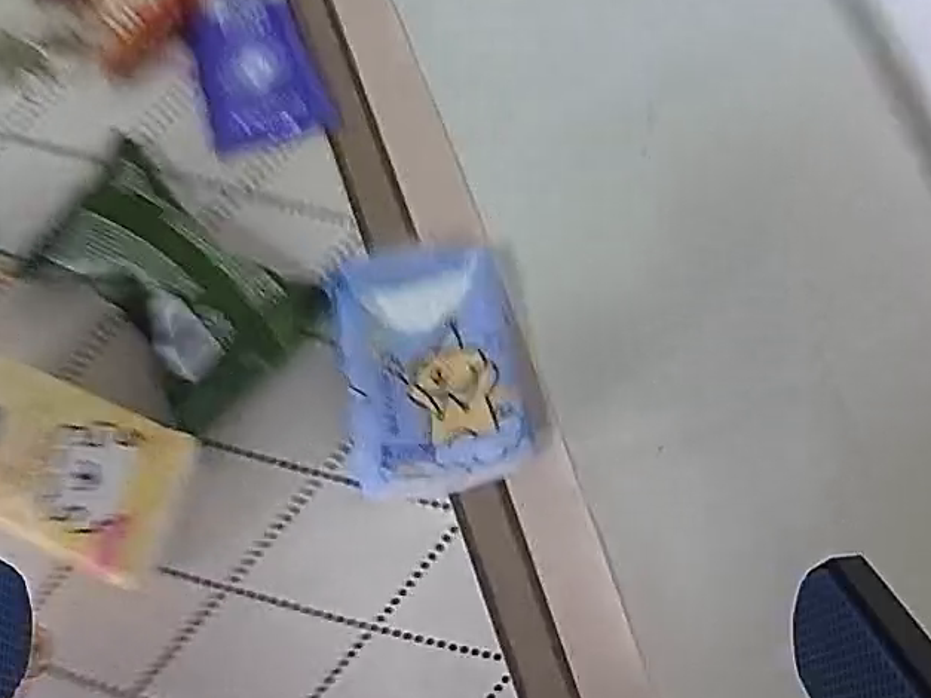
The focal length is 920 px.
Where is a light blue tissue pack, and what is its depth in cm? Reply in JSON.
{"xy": [438, 370], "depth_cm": 39.1}
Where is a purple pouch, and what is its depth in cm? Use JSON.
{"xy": [257, 66], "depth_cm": 44.3}
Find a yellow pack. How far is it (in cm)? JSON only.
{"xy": [72, 474], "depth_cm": 34.4}
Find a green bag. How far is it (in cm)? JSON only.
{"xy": [183, 266], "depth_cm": 37.3}
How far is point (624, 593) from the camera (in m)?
0.39
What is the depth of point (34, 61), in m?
0.45
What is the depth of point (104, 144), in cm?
43.5
